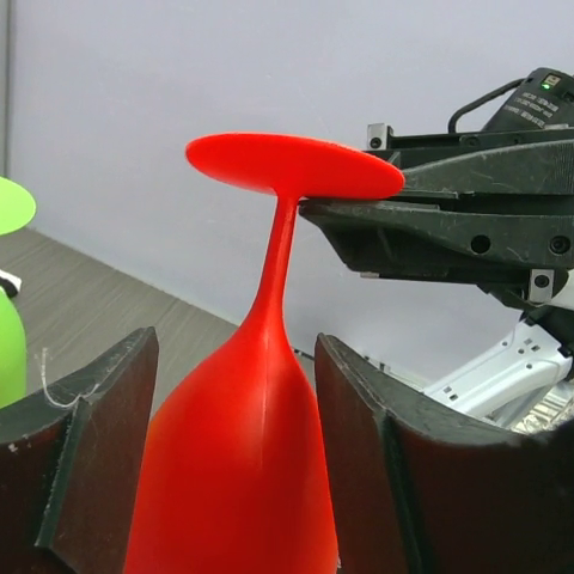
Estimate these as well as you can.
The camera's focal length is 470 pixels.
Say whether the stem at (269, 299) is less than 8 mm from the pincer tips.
no
